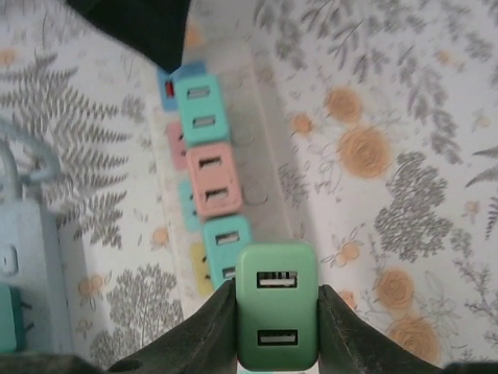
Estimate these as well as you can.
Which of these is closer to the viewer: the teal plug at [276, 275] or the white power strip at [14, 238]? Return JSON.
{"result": "teal plug"}
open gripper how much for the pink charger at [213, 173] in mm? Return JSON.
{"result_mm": 25}
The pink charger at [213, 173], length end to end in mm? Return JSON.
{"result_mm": 40}
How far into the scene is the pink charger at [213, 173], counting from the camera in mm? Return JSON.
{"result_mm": 222}
